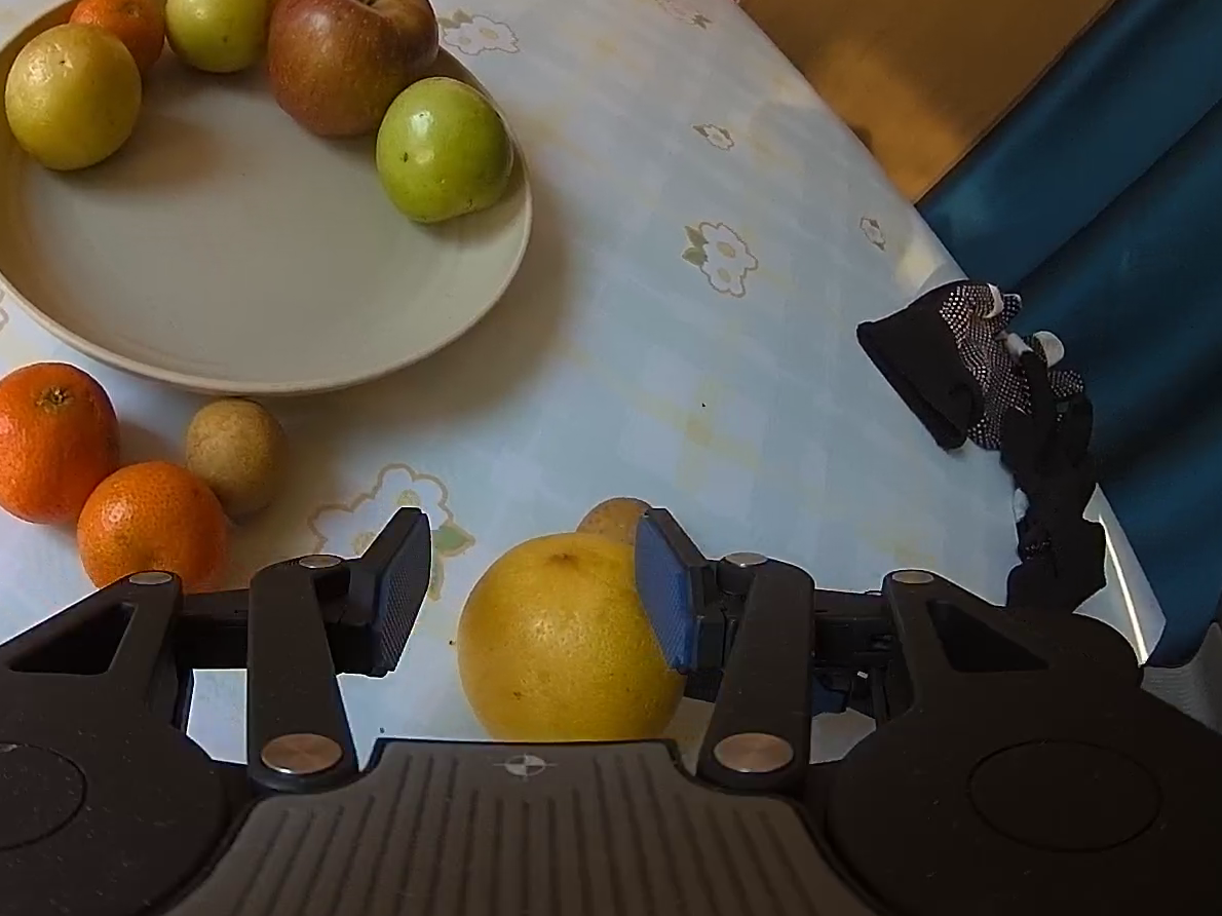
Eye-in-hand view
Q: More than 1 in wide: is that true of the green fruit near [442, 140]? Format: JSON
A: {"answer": true}
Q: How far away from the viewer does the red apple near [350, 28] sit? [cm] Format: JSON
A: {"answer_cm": 23.4}
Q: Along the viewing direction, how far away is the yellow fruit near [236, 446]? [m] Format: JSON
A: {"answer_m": 0.174}
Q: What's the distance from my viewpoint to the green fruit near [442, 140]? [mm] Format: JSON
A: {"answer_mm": 240}
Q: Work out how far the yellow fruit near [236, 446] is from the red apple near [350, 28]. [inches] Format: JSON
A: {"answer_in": 5.6}
